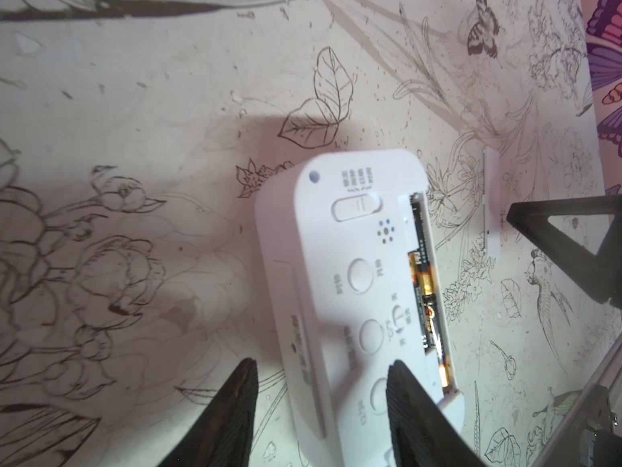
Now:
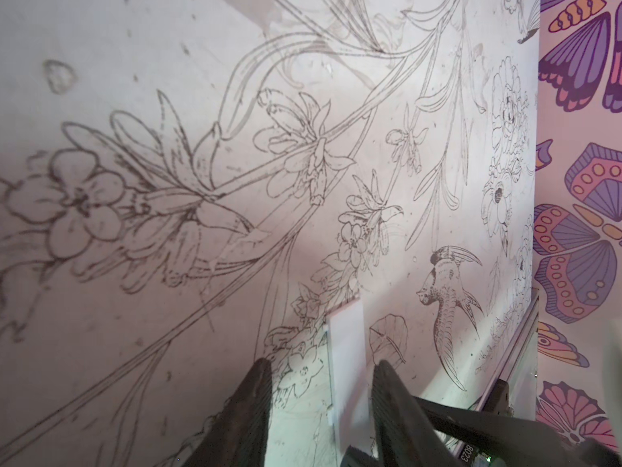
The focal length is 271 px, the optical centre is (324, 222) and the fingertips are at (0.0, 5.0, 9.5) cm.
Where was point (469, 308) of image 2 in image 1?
[561, 303]
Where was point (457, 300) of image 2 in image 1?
[552, 291]
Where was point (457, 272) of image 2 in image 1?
[549, 271]
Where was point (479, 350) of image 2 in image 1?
[574, 344]
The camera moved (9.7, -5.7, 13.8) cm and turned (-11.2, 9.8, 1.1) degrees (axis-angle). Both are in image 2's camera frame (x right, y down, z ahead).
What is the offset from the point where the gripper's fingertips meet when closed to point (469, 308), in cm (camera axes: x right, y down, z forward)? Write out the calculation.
Same point in image 1: (561, 303)
Lens distortion: small
Without the rotation = (561, 303) rotated by (11.2, -9.8, -1.1) degrees = (484, 238)
Disparity in y = 238 − 308 = -70 px
Pixels from centre = 238 − 222 = 16 px
Depth = (focal length × move down − pixels from centre × move ahead) / disparity = (271 × (-5.7) − 16 × 13.8) / (-70) = (-1544.7 − 220.8) / (-70) = -1765.5 / (-70) = 25.2 cm
Right of the camera ≈ 13.6 cm
Down from the camera ≈ 7.5 cm
From the fingertips = (right, down, depth) − fingertips = (13.6, 7.5, 25.2) − (0.0, 5.0, 9.5) = (13.6, 2.5, 15.7) cm
Is that point where the fingertips would close? no
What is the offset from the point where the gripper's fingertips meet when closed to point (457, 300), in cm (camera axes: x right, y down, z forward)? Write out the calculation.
Same point in image 1: (552, 291)
Lens distortion: small
Without the rotation = (552, 291) rotated by (11.2, -9.8, -1.1) degrees = (478, 229)
Disparity in y = 229 − 300 = -71 px
Pixels from centre = 229 − 222 = 7 px
Depth = (focal length × move down − pixels from centre × move ahead) / disparity = (271 × (-5.7) − 7 × 13.8) / (-71) = (-1544.7 − 96.6) / (-71) = -1641.3 / (-71) = 23.1 cm
Right of the camera ≈ 11.4 cm
Down from the camera ≈ 6.2 cm
From the fingertips = (right, down, depth) − fingertips = (11.4, 6.2, 23.1) − (0.0, 5.0, 9.5) = (11.4, 1.2, 13.6) cm
Is that point where the fingertips would close? no
